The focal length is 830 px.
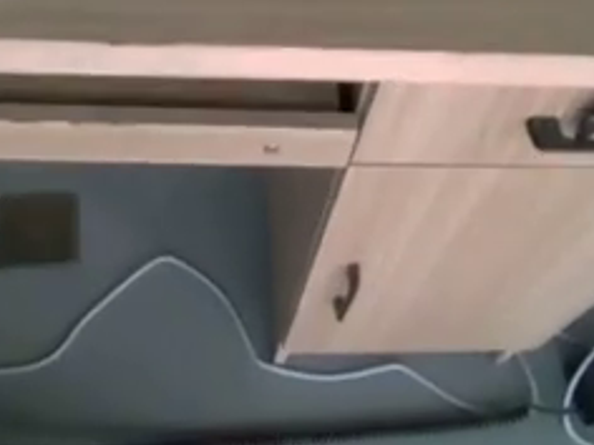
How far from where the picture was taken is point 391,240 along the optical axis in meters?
0.684

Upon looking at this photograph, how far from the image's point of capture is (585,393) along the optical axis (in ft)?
3.684

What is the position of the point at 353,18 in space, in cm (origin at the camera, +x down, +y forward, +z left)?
(-11.3, 45.8, -2.9)

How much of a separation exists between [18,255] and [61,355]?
14.6 cm

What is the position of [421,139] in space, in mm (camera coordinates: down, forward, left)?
(-54, 546, -79)

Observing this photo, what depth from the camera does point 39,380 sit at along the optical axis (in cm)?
103.3

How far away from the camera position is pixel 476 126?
1.762 ft

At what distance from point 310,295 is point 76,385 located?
415mm

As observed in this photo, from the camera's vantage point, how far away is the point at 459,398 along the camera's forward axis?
43.99 inches

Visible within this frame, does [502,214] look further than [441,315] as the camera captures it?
No

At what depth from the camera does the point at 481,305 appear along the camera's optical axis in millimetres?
849

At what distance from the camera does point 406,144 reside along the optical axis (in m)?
0.547

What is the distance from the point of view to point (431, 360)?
1.135 meters

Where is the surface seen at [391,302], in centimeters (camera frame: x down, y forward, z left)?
(8.0, 81.9, -9.0)

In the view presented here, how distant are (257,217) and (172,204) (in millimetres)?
124

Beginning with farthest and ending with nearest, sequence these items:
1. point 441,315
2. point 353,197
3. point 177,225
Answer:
point 177,225, point 441,315, point 353,197

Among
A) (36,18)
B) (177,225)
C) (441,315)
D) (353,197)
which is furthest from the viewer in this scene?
(177,225)

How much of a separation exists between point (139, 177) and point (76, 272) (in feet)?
0.561

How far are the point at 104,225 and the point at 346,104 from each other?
68.0 cm

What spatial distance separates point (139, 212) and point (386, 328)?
1.423ft

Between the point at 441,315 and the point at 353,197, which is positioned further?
the point at 441,315

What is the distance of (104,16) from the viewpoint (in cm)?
43.7

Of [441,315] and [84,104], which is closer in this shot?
[84,104]
